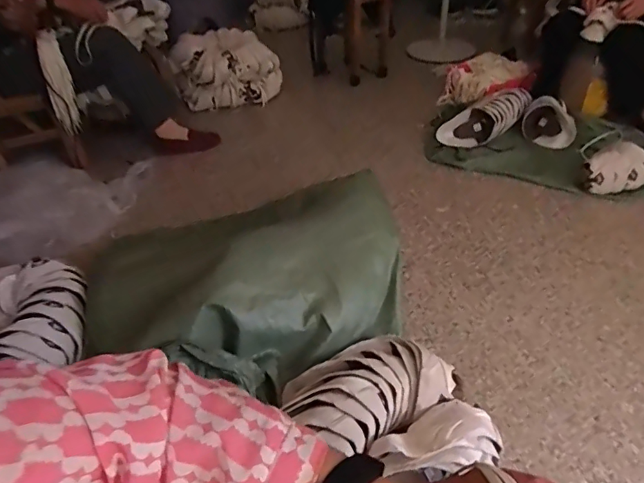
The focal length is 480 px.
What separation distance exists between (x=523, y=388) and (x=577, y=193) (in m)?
0.778

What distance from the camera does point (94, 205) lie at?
1.416 metres

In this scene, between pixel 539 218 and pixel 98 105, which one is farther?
pixel 98 105

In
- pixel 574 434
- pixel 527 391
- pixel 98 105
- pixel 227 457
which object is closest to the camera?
pixel 227 457

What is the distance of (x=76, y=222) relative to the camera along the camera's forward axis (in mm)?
1429

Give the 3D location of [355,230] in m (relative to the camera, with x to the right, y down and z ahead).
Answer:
(0.071, -0.022, 0.998)

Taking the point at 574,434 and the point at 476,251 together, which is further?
the point at 476,251

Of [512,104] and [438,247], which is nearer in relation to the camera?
[438,247]

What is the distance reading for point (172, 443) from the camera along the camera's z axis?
279mm

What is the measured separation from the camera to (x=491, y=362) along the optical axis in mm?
1009

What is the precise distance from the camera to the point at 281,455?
277 mm

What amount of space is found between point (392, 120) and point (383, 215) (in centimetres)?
89.1

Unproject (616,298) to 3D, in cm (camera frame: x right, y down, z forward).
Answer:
(71.3, 13.7, 113.7)

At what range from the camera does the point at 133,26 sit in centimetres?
133.8

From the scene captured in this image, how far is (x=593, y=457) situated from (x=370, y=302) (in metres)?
0.489

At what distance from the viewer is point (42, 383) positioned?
0.255 metres

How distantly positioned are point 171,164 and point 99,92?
297 mm

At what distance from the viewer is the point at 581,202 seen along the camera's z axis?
4.718 feet

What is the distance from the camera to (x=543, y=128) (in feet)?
5.649

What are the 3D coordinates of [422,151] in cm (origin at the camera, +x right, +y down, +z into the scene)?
(35.9, -31.7, 170.2)

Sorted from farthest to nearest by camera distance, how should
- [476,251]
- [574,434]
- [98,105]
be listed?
[98,105]
[476,251]
[574,434]

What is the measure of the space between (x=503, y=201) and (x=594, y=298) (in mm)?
418

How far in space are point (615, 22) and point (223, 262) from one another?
1.525 metres
